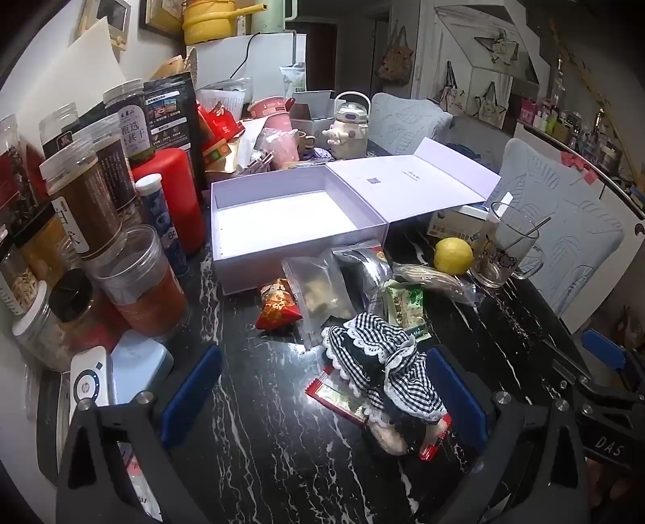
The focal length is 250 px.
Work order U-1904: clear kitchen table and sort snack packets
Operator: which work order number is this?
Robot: The work order number is U-1904.
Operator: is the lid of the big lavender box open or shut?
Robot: Open, folded back
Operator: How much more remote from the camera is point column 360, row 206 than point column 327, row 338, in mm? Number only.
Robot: 138
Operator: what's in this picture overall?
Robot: A cluttered black marble-look table with an open lavender box, spice jars, snack packets, a lemon and a glass mug, with black and blue gripper parts at the edges.
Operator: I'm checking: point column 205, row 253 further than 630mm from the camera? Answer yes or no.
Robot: No.
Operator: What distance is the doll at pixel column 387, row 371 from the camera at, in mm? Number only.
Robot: 158
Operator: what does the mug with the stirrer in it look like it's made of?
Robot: It looks like clear glass.
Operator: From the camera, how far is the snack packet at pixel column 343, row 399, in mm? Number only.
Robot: 205
